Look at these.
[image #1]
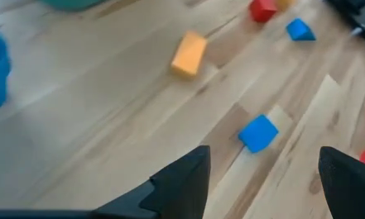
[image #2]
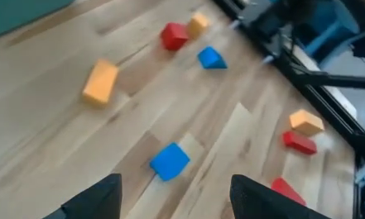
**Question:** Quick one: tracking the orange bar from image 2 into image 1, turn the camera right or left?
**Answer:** right

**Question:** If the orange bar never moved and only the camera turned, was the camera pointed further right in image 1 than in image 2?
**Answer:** no

